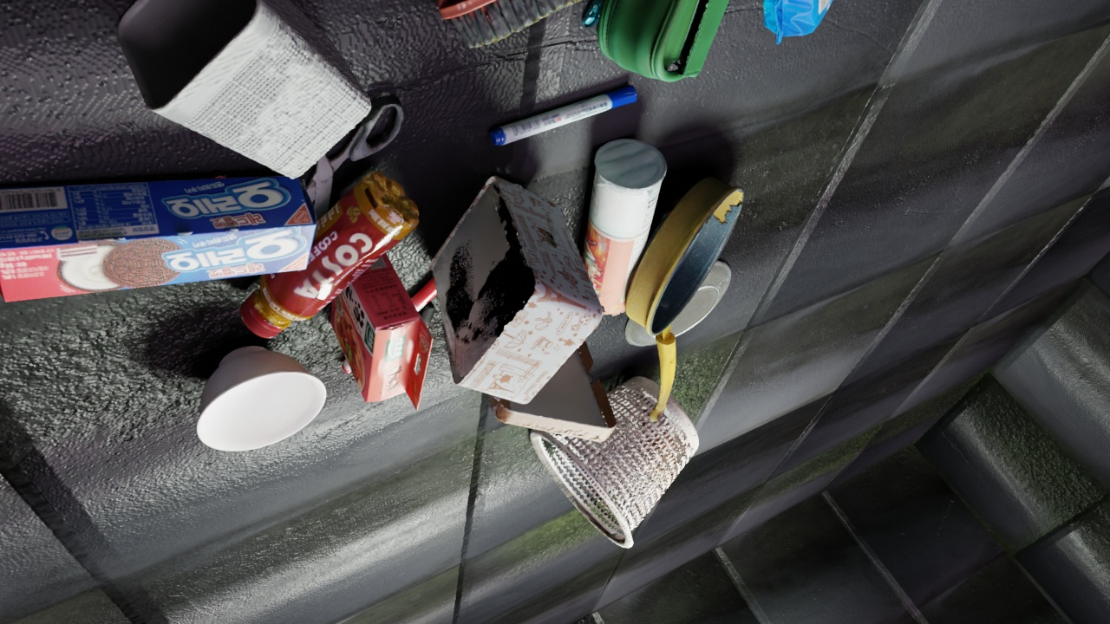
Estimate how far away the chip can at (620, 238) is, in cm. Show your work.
Opposite edges: (650, 145), (604, 314)
True size across the line of sight ≈ 19.0 cm
Size in pixels = √((650 - 604)² + (314 - 145)²) = 175 px
Focal length ≈ 800 px
Distance = focal length × true size / size in pixels = 800 × 19.0 / 175 = 86.9 cm
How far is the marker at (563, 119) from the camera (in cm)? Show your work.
Opposite edges: (491, 139), (636, 91)
True size across the line of sight ≈ 13.8 cm
Size in pixels = √((636 - 491)² + (139 - 91)²) = 153 px
Distance = focal length × true size / size in pixels = 800 × 13.8 / 153 = 72.2 cm
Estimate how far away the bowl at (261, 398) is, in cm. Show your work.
Opposite edges: (201, 398), (326, 398)
True size across the line of sight ≈ 11.9 cm
Size in pixels = 326 - 201 = 125 px
Distance = focal length × true size / size in pixels = 800 × 11.9 / 125 = 76.2 cm
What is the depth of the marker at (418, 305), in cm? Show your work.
Opposite edges: (396, 273), (344, 372)
True size across the line of sight ≈ 11.7 cm
Size in pixels = √((396 - 344)² + (372 - 273)²) = 112 px
Distance = focal length × true size / size in pixels = 800 × 11.7 / 112 = 83.6 cm
